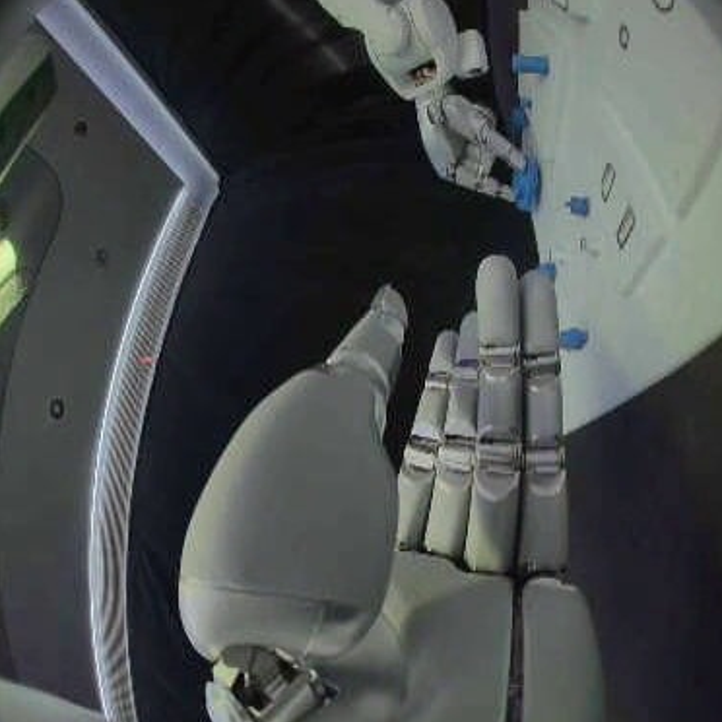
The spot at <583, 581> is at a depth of 137mm.
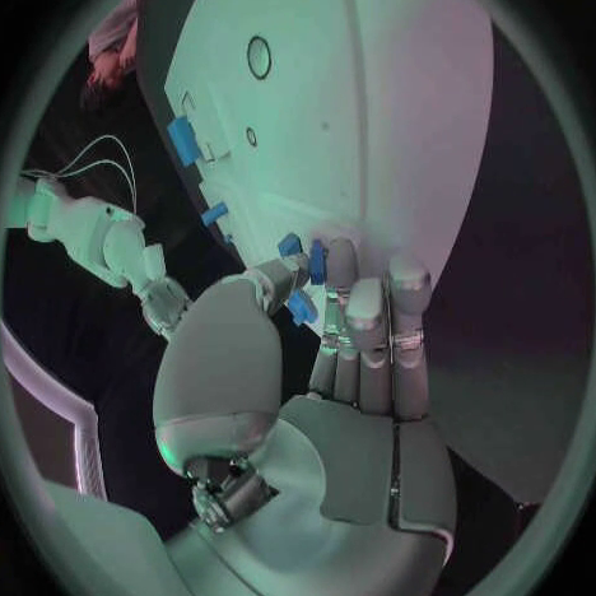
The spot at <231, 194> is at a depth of 214mm.
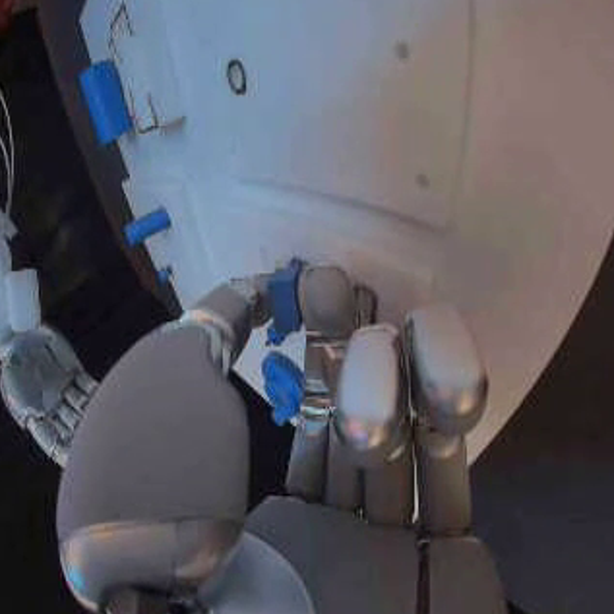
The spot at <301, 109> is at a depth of 94mm.
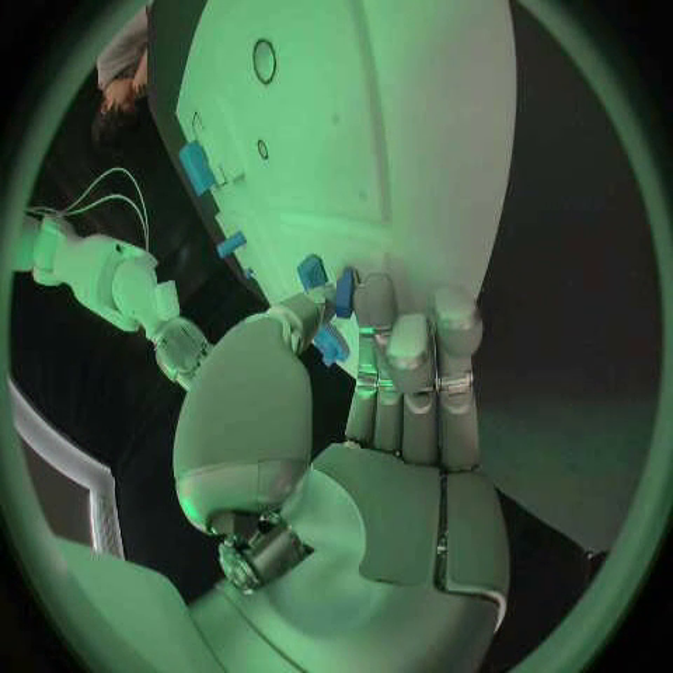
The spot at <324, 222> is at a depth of 120mm.
